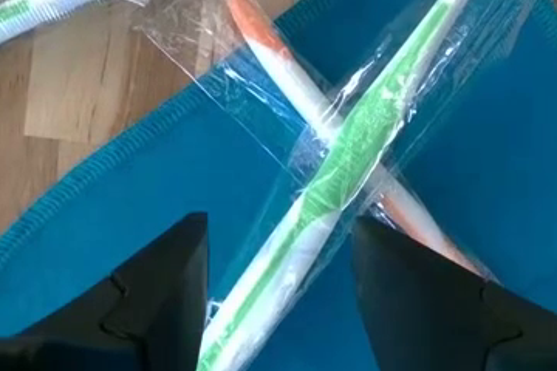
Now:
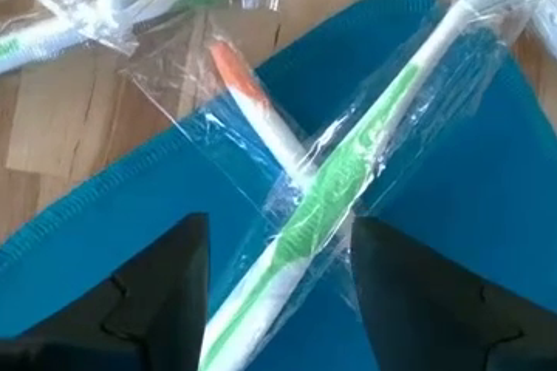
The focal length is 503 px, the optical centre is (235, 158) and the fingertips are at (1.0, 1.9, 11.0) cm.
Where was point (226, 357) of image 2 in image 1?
[256, 316]
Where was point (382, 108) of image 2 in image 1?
[411, 51]
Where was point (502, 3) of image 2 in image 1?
out of view
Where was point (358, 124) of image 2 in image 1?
[384, 69]
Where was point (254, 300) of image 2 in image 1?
[283, 256]
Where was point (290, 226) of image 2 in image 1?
[316, 180]
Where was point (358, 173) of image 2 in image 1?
[386, 121]
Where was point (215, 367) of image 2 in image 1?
[245, 327]
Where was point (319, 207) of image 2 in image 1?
[347, 159]
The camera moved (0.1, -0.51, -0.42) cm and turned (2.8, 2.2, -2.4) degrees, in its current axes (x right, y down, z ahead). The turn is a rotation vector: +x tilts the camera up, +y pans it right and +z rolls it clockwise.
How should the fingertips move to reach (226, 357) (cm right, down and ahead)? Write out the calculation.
In image 1: (256, 316)
Lens distortion: small
With the camera's turn undone = (256, 316) rotated by (-2.8, -2.2, 2.4) degrees = (230, 344)
Parallax in y = 344 - 357 = -13 px
Pixels from centre = 344 - 158 = 186 px
Depth = (focal length × move down - pixels from centre × move ahead) / parallax = (503 × (-0.51) - 186 × (-0.42)) / (-13) = (-256.53 - (-78.12)) / (-13) = -178.41 / (-13) = 13.7 cm
Right of the camera = (x - centre x) × depth / focal length = (226 - 235) × 13.7 / 503 = -0.2 cm
Down from the camera = (y - centre y) × depth / focal length = (357 - 158) × 13.7 / 503 = 5.4 cm
Offset = (right, down, depth) - fingertips = (-0.2, 5.4, 13.7) - (1.0, 1.9, 11.0) = (-1.2, 3.5, 2.7) cm
Would closing now pinch that exact spot? no
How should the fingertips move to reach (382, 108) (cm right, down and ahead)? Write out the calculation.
In image 1: (411, 51)
Lens distortion: small
With the camera's turn undone = (411, 51) rotated by (-2.8, -2.2, 2.4) degrees = (392, 85)
Parallax in y = 85 - 108 = -23 px
Pixels from centre = 85 - 158 = -73 px
Depth = (focal length × move down - pixels from centre × move ahead) / parallax = (503 × (-0.51) - (-73) × (-0.42)) / (-23) = (-256.53 - 30.66) / (-23) = -287.19 / (-23) = 12.5 cm
Right of the camera = (x - centre x) × depth / focal length = (382 - 235) × 12.5 / 503 = 3.7 cm
Down from the camera = (y - centre y) × depth / focal length = (108 - 158) × 12.5 / 503 = -1.2 cm
Offset = (right, down, depth) - fingertips = (3.7, -1.2, 12.5) - (1.0, 1.9, 11.0) = (2.7, -3.1, 1.5) cm
Would closing now pinch that exact spot? no
